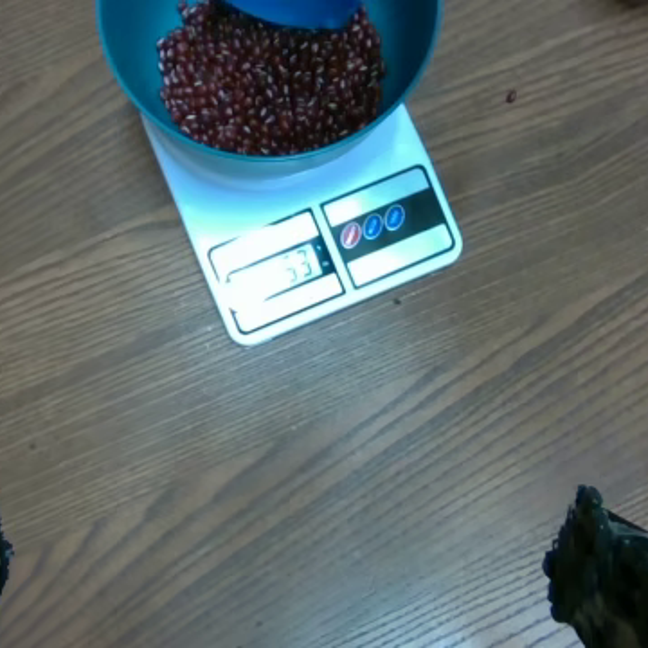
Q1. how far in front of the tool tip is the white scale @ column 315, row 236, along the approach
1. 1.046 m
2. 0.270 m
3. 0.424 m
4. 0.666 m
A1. 2

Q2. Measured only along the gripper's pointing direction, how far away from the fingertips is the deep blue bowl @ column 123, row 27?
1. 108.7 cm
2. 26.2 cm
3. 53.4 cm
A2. 2

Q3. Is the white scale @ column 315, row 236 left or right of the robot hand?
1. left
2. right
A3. 2

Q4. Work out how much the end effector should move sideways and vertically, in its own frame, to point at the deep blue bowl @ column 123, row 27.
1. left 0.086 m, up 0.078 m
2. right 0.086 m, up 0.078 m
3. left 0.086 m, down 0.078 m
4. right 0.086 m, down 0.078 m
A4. 1

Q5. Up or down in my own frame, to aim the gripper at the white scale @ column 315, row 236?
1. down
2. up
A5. 1

